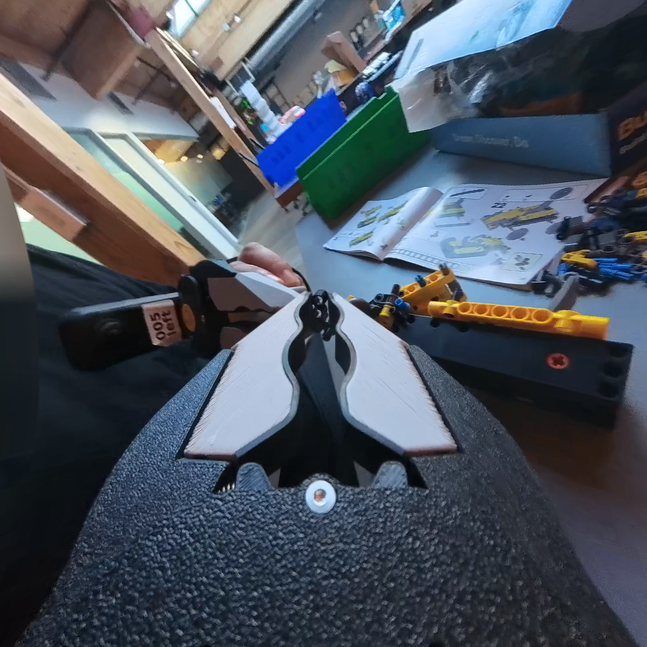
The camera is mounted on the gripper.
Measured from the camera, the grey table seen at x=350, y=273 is 0.396 m away.
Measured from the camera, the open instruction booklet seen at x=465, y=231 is 0.288 m away.
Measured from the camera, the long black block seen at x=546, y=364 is 0.116 m away.
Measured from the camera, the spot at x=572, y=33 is 0.231 m away.
